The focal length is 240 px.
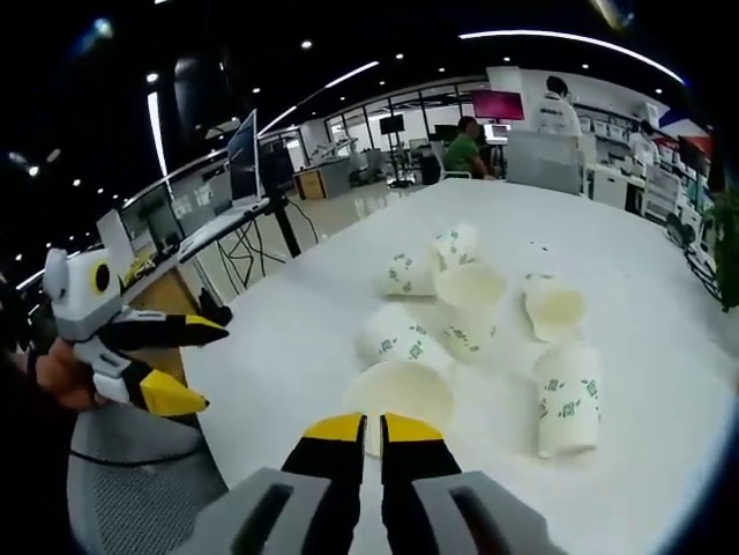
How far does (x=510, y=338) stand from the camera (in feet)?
0.825

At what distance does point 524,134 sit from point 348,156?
12.959ft

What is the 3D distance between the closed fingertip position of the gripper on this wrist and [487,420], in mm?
128

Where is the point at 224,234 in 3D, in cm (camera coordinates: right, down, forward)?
(-33.9, -13.9, 47.2)

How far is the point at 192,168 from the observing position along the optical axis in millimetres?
3935

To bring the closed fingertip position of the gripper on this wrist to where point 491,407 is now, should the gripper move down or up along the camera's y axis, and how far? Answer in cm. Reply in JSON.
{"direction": "down", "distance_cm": 5.3}

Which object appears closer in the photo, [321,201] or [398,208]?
[398,208]

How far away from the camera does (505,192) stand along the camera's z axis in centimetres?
73.1

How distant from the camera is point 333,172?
408.1 centimetres

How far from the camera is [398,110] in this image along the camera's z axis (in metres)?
3.772

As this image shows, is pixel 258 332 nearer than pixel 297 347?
No

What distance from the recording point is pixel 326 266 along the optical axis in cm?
49.9

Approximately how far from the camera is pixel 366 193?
3967 millimetres

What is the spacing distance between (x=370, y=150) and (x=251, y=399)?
5.139m

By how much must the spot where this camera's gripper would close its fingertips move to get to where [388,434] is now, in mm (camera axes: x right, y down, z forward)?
(-4, 1, -41)

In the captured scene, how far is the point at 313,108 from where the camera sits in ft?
13.756

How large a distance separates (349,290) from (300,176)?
15.512 ft

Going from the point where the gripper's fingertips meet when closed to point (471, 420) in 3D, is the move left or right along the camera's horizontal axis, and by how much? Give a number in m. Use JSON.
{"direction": "right", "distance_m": 0.082}

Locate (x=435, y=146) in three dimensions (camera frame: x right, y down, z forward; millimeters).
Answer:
(601, -1380, 1894)

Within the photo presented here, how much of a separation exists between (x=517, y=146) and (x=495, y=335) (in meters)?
1.369

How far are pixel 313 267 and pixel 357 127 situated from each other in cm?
546.1

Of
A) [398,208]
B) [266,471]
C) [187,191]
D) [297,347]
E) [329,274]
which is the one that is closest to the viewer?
[266,471]

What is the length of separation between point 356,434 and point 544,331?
26.2 centimetres

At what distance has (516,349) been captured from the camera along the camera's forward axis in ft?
0.775

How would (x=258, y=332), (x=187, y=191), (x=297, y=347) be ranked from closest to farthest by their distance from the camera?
(x=297, y=347)
(x=258, y=332)
(x=187, y=191)

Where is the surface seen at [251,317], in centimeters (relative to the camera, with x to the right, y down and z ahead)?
(-22.1, 4.3, 40.5)

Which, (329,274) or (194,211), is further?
(194,211)
